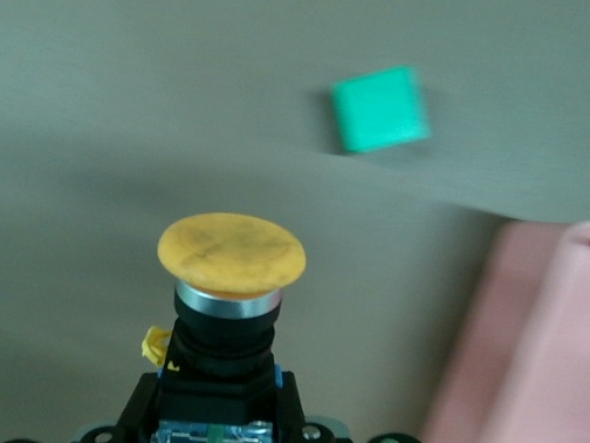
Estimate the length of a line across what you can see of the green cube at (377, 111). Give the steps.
True size ≈ 4.9 cm
Endpoints: (369, 74), (385, 148)
Size in the image = √((385 − 369)² + (148 − 74)²) = 76 px
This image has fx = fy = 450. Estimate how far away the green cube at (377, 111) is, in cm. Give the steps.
Depth = focal length × true size / size in the image = 450 × 4.9 / 76 = 29.0 cm
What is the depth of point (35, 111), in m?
0.374
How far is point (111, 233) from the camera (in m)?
0.381
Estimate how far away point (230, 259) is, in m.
0.122
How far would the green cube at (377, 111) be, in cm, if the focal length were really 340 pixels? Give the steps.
Depth = focal length × true size / size in the image = 340 × 4.9 / 76 = 21.9 cm
